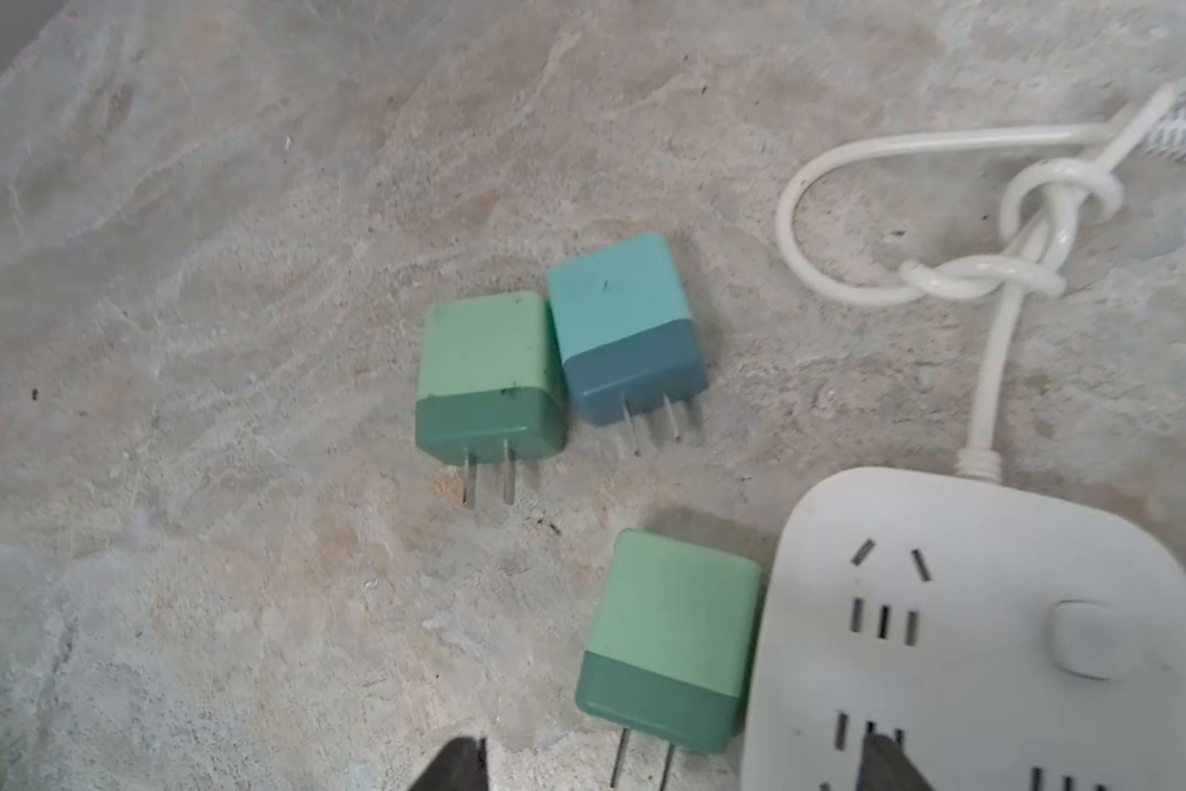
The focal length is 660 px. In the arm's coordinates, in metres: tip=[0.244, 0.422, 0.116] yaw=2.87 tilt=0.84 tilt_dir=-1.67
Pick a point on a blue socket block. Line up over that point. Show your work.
Blue socket block: pixel (620, 305)
Spot straight below the gripper: (704, 730)
Error right in the picture ≈ -0.022 m
Error up in the picture ≈ 0.108 m
Picture right, in the arm's axes = (cos(yaw), sin(yaw)) = (cos(2.87), sin(2.87)) = (-0.963, 0.268)
Picture up, in the arm's axes = (-sin(yaw), cos(yaw)) = (-0.268, -0.963)
Move = error right × picture right + error up × picture up = -0.022 × (-0.963, 0.268) + 0.108 × (-0.268, -0.963) = (-0.008, -0.110) m
Goal = tip + move = (0.244, 0.422) + (-0.008, -0.110) = (0.236, 0.312) m
Distance to move = √((-0.008)² + (-0.110)²) = 0.110 m
Already lined up (within 0.02 m)? 0.110 ≥ 0.02, so no
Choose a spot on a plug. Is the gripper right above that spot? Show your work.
Plug: pixel (488, 411)
Spot straight below the gripper: (704, 730)
Error right in the picture ≈ -0.062 m
Error up in the picture ≈ 0.080 m
Picture right, in the arm's axes = (cos(yaw), sin(yaw)) = (cos(2.87), sin(2.87)) = (-0.963, 0.268)
Picture up, in the arm's axes = (-sin(yaw), cos(yaw)) = (-0.268, -0.963)
Move = error right × picture right + error up × picture up = -0.062 × (-0.963, 0.268) + 0.080 × (-0.268, -0.963) = (0.038, -0.094) m
Goal = tip + move = (0.244, 0.422) + (0.038, -0.094) = (0.282, 0.328) m
Distance to move = √(0.038² + (-0.094)²) = 0.101 m
Lined up (within 0.02 m)? 0.101 ≥ 0.02, so no
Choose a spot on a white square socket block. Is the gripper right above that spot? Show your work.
White square socket block: pixel (981, 620)
Spot straight below the gripper: (704, 730)
Error right in the picture ≈ 0.066 m
Error up in the picture ≈ 0.023 m
Picture right, in the arm's axes = (cos(yaw), sin(yaw)) = (cos(2.87), sin(2.87)) = (-0.963, 0.268)
Picture up, in the arm's axes = (-sin(yaw), cos(yaw)) = (-0.268, -0.963)
Move = error right × picture right + error up × picture up = 0.066 × (-0.963, 0.268) + 0.023 × (-0.268, -0.963) = (-0.070, -0.004) m
Goal = tip + move = (0.244, 0.422) + (-0.070, -0.004) = (0.174, 0.418) m
Distance to move = √((-0.070)² + (-0.004)²) = 0.070 m
Lined up (within 0.02 m)? 0.070 ≥ 0.02, so no
